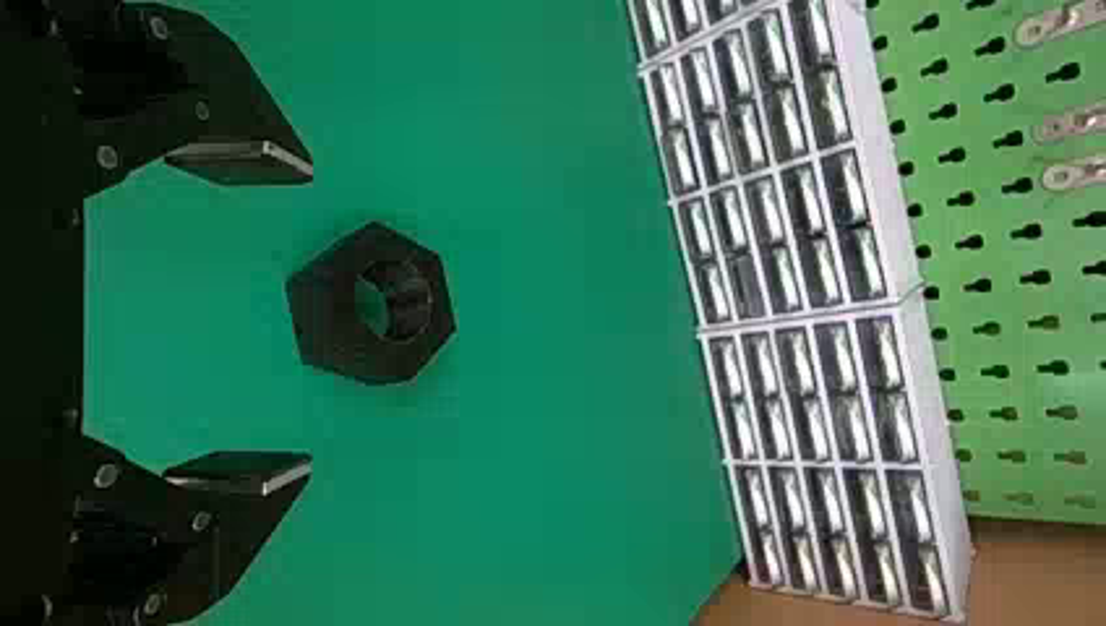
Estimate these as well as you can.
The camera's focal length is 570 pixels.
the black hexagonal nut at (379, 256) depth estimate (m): 0.34
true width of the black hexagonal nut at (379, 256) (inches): 4
